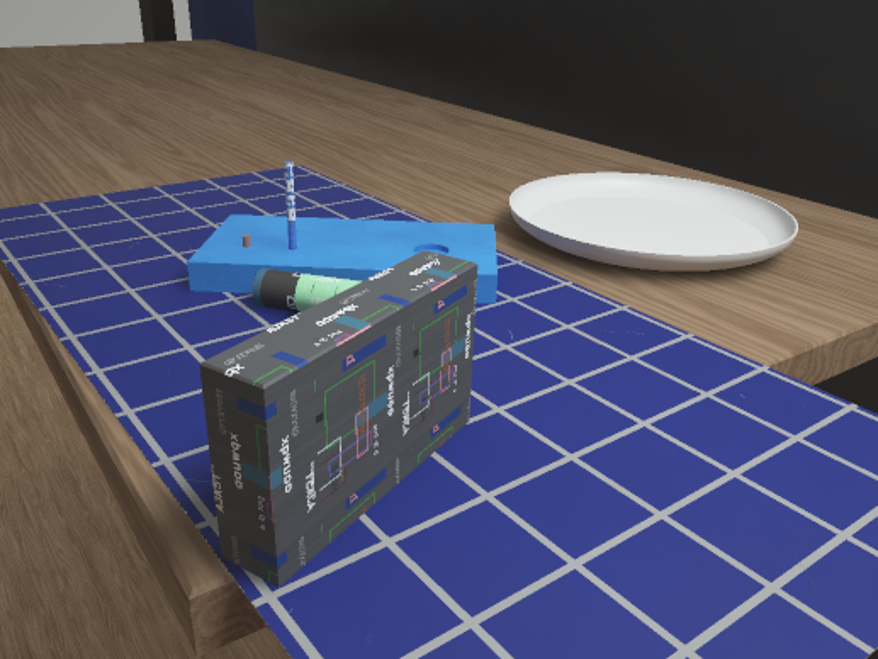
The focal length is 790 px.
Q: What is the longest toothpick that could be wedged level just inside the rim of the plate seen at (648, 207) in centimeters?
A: 19.5 cm
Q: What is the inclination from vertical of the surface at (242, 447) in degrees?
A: 0°
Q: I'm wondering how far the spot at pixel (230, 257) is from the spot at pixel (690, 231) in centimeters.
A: 32.2 cm
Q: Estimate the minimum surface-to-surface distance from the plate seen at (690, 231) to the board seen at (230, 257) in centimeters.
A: 2.2 cm
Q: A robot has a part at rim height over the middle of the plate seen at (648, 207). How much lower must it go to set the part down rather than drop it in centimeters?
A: 1.6 cm
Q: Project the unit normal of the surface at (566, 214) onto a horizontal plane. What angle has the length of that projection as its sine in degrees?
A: 0°
